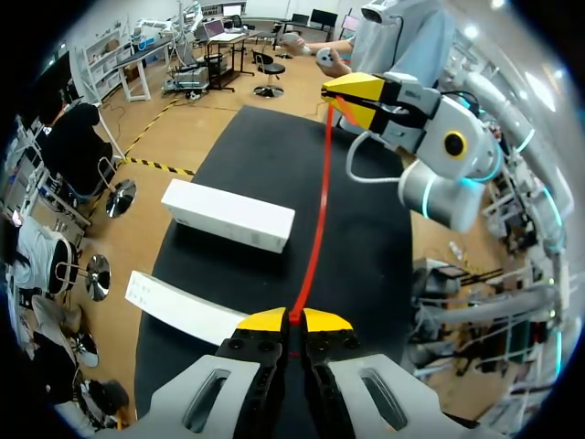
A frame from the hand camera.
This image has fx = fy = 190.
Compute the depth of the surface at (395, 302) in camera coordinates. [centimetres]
45.4 centimetres.
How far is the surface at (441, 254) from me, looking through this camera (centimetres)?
151.3 centimetres.
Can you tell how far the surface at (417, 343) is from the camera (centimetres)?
85.0 centimetres.
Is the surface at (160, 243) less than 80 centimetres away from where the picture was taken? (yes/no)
No.
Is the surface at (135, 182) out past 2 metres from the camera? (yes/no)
No.
